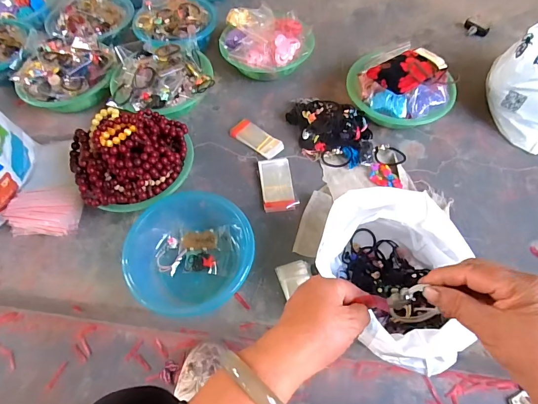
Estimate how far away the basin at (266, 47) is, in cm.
91.9
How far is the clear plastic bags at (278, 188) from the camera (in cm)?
74.7
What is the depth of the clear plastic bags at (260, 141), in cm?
81.3
